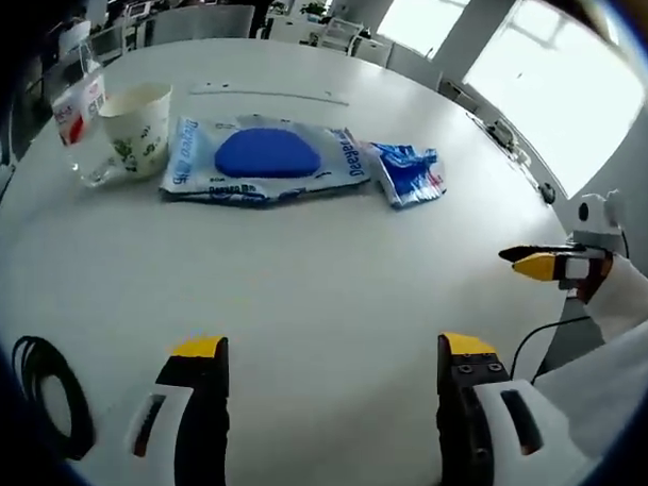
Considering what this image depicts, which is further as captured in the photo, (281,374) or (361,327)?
(361,327)

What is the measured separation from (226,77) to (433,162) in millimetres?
401

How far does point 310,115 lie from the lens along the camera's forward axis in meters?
0.300

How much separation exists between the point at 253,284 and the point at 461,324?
0.207 meters

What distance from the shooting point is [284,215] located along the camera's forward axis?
0.638 ft

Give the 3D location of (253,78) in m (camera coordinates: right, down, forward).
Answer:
(-0.138, -0.314, 0.330)

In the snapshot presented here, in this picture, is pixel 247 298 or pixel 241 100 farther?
pixel 241 100

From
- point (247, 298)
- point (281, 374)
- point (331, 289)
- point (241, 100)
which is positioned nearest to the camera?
point (281, 374)

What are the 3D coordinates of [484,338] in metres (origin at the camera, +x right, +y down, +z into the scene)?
(0.184, 0.112, 0.194)

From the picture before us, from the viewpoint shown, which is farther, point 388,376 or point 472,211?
point 472,211

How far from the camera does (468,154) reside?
0.482 meters

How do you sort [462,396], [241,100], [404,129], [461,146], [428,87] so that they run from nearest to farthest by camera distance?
[462,396]
[241,100]
[404,129]
[461,146]
[428,87]

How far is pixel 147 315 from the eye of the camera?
116mm

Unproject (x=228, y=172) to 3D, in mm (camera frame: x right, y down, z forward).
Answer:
(-89, -64, 187)

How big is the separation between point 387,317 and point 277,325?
9.0cm

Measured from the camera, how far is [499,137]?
0.943 m

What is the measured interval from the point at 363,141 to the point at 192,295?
29.1 cm

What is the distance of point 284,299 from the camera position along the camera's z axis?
15.8cm

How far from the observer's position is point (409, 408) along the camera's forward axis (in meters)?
0.136

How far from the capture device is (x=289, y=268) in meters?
0.171

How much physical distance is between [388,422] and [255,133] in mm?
301

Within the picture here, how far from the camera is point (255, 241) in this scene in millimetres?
173

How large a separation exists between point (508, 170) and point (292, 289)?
0.949 metres
